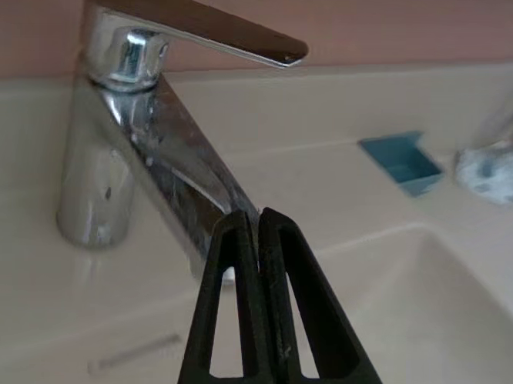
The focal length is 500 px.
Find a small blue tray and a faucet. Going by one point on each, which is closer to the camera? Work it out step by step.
Small blue tray: pixel (395, 152), depth ≈ 57.0 cm
Faucet: pixel (135, 141), depth ≈ 25.0 cm
Comparison: 25.0 < 57.0
Closer: faucet
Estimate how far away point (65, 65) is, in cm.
33.2
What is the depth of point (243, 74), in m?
0.407
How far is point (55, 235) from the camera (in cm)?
34.9
